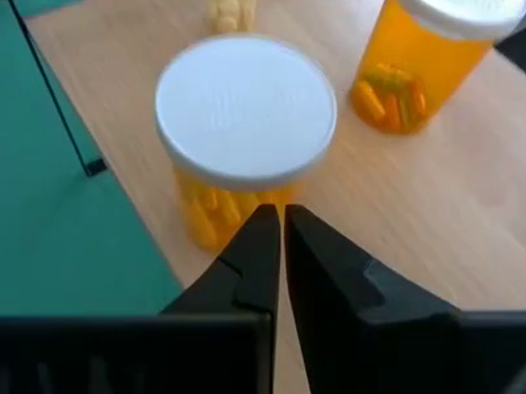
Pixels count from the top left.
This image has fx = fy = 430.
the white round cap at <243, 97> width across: 4.4cm
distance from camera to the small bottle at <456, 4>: 13.2cm
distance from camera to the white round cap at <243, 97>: 10.6cm
